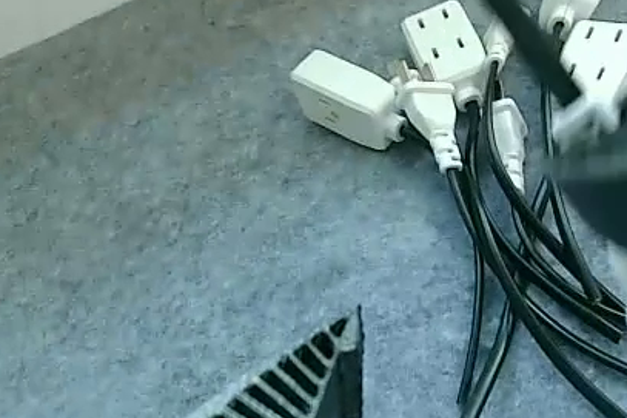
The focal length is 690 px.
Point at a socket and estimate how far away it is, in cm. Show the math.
Position in the image: (347, 99)
Edge pixels: (332, 132), (363, 70)
Apparent span = sqrt((363 - 332)^2 + (132 - 70)^2) = 69 px
Actual span: about 3.1 cm
Distance = focal length * actual span / apparent span = 690 * 3.1 / 69 = 31.0 cm
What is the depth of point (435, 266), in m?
0.267
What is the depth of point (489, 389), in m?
0.225
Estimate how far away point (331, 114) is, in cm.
30.8
